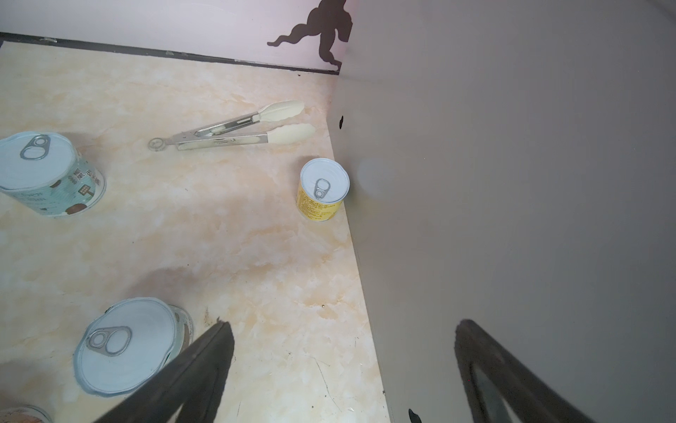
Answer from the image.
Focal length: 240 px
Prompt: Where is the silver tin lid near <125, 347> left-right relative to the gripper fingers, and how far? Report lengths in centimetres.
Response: 19.1 left

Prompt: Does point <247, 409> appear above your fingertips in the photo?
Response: no

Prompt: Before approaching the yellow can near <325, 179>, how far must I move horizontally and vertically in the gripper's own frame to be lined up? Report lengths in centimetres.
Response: 2.1 left; 4.4 down

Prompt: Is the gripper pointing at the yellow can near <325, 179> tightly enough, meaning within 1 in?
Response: no

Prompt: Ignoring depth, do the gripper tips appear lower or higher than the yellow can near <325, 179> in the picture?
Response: lower

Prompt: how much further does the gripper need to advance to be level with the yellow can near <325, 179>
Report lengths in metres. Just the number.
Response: 0.266

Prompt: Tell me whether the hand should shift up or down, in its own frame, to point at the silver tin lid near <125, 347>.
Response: down

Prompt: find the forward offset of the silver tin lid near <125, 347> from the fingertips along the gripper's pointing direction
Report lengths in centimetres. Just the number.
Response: 7.4

